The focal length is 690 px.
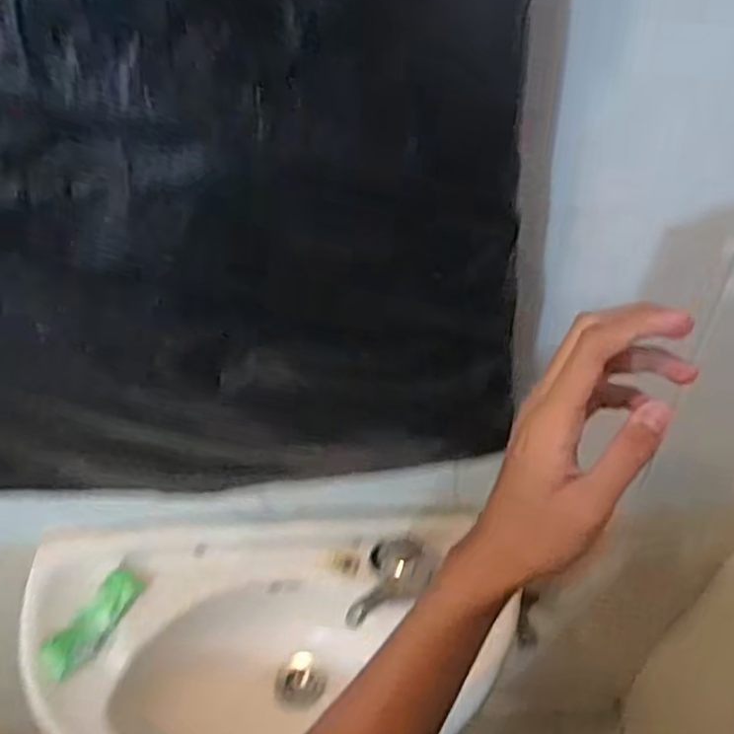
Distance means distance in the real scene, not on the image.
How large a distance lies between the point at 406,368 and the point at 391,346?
2.1cm

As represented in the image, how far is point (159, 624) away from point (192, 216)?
53.1 cm

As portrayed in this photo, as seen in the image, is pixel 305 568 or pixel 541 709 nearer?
pixel 305 568

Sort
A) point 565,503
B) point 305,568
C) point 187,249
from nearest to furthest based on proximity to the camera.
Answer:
point 565,503
point 187,249
point 305,568

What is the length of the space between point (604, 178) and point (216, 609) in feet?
1.948

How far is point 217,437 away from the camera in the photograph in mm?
474

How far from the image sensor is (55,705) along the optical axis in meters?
0.708

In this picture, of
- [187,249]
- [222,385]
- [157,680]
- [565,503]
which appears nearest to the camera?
[565,503]

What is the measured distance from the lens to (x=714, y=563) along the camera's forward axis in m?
0.807

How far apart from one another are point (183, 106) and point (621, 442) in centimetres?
26.0

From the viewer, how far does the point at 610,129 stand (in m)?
0.403

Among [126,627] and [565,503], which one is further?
[126,627]

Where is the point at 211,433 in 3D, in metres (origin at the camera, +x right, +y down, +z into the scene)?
(-0.097, 0.047, 0.469)

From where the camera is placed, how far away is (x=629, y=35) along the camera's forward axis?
0.362 meters

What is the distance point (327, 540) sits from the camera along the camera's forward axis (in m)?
0.816

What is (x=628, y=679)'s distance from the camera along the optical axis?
1.390 meters

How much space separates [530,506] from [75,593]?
61.6cm

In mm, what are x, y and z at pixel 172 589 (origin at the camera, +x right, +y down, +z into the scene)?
(-212, 249, 775)

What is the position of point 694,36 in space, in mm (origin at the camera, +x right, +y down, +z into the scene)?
(166, -164, 361)

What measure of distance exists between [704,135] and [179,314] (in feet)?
1.036

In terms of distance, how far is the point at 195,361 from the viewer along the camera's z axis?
0.436 m

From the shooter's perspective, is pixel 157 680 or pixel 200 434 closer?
pixel 200 434

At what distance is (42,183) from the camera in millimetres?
369
